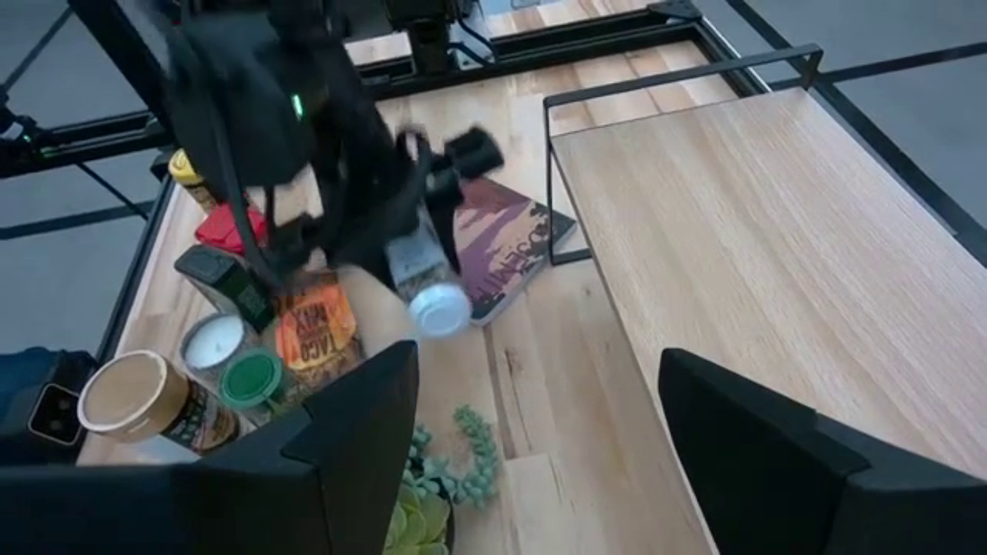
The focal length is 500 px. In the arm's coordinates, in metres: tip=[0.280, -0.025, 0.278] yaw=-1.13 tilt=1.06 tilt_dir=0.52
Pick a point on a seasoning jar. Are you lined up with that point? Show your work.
Seasoning jar: pixel (262, 392)
Where the gripper would land, going straight down: (564, 526)
Offset right in the image ≈ -0.189 m
Offset up in the image ≈ 0.095 m
Image right, in the arm's axes = (cos(yaw), sin(yaw)) = (cos(-1.13), sin(-1.13)) = (0.427, -0.904)
Image up, in the arm's axes = (-sin(yaw), cos(yaw)) = (0.904, 0.427)
Move = offset right × image right + offset up × image up = -0.189 × (0.427, -0.904) + 0.095 × (0.904, 0.427) = (0.005, 0.211) m
New position = tip + move = (0.280, -0.025) + (0.005, 0.211) = (0.285, 0.186) m
Distance to move = √(0.005² + 0.211²) = 0.211 m
Lined up (within 0.02 m)? 0.211 ≥ 0.02, so no
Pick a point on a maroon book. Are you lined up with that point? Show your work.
Maroon book: pixel (501, 221)
Where the gripper would land, going straight down: (564, 526)
Offset right in the image ≈ -0.041 m
Offset up in the image ≈ 0.326 m
Image right, in the arm's axes = (cos(yaw), sin(yaw)) = (cos(-1.13), sin(-1.13)) = (0.427, -0.904)
Image up, in the arm's axes = (-sin(yaw), cos(yaw)) = (0.904, 0.427)
Move = offset right × image right + offset up × image up = -0.041 × (0.427, -0.904) + 0.326 × (0.904, 0.427) = (0.277, 0.176) m
New position = tip + move = (0.280, -0.025) + (0.277, 0.176) = (0.557, 0.151) m
Distance to move = √(0.277² + 0.176²) = 0.328 m
Lined up (within 0.02 m)? 0.328 ≥ 0.02, so no
